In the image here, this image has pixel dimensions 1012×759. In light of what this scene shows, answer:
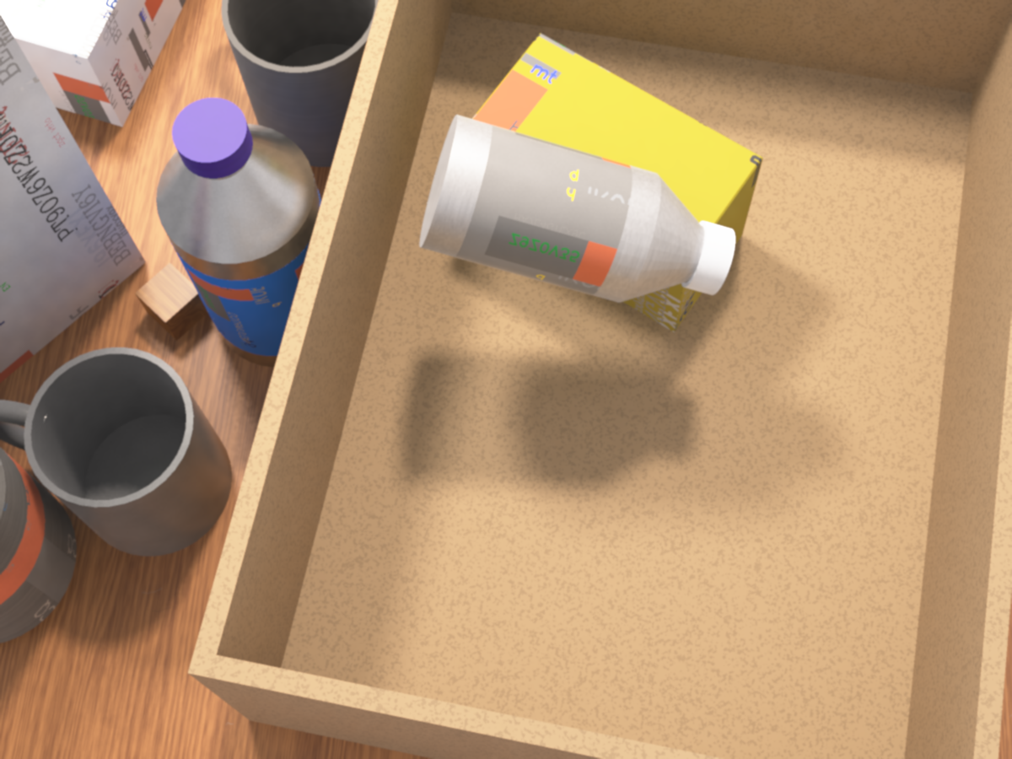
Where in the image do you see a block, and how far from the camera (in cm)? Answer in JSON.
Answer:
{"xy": [172, 301], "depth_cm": 71.0}

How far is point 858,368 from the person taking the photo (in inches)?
27.89

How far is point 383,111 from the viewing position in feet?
2.185

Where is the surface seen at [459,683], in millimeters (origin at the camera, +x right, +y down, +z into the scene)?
(-21, 138, 657)

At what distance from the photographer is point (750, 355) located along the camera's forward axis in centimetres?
71.2

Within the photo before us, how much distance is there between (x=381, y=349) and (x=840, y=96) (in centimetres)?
27.9

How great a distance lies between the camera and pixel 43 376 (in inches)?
28.44

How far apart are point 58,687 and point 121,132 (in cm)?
29.5

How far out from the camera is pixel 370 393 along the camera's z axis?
71.1 centimetres

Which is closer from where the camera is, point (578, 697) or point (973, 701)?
point (973, 701)

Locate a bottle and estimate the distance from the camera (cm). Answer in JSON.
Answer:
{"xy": [567, 218], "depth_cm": 59.2}

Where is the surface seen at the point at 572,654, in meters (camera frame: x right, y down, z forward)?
(0.030, 0.126, 0.661)

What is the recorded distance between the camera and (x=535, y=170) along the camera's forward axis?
0.591m

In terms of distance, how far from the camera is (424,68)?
74.4 cm

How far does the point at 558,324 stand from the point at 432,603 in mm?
154

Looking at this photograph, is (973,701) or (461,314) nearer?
(973,701)

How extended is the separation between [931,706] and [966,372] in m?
0.152

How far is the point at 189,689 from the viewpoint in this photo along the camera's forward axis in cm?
66.3

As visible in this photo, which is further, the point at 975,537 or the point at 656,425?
the point at 656,425
